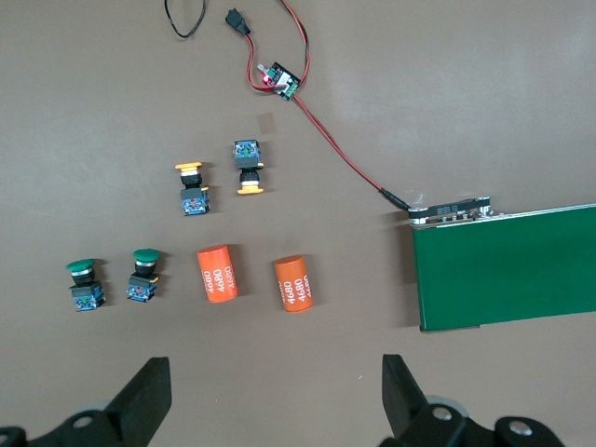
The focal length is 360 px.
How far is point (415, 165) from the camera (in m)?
0.544
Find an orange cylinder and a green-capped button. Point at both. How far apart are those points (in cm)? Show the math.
Orange cylinder: pixel (218, 277), depth ≈ 53.8 cm
Green-capped button: pixel (147, 255), depth ≈ 55.5 cm
Gap across the image ≈ 11.7 cm
Depth gap = 55.5 - 53.8 = 1.7 cm
Distance = √(gap across the image² + depth gap²) = √(11.7² + 1.7²) = 11.8 cm
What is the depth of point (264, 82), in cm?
52.6
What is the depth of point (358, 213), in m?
0.559
